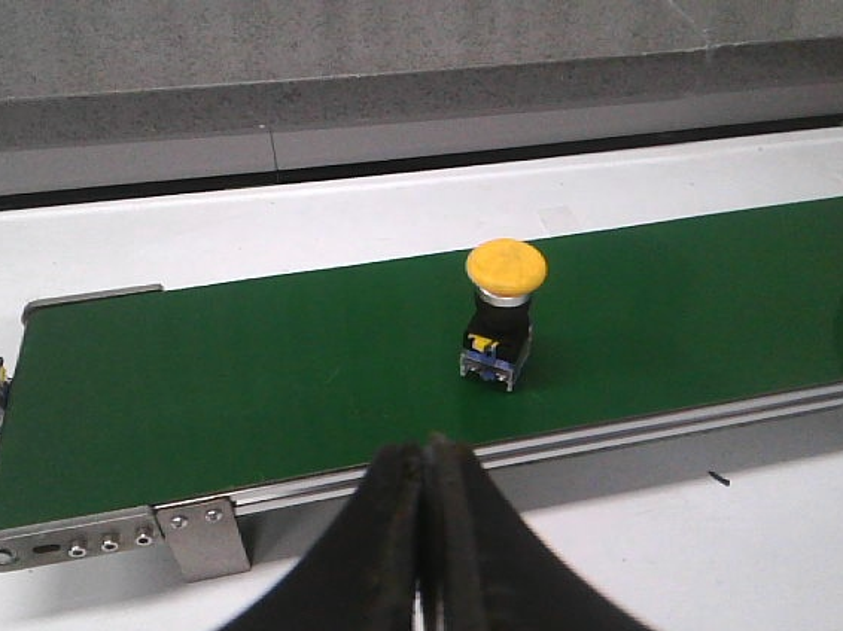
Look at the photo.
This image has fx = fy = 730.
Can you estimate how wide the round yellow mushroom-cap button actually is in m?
0.038 meters
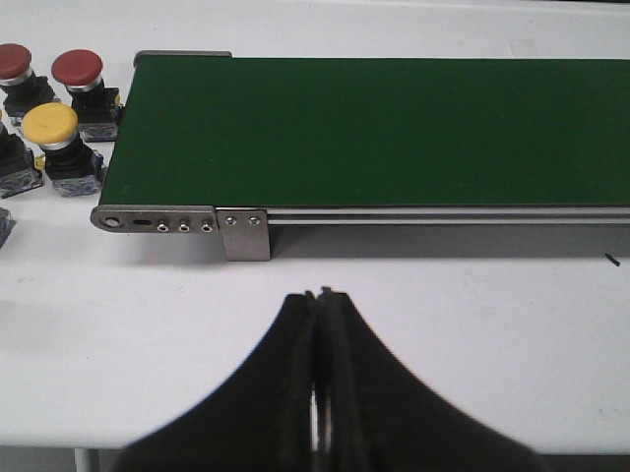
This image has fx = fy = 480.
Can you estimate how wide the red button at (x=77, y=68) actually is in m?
0.037 meters
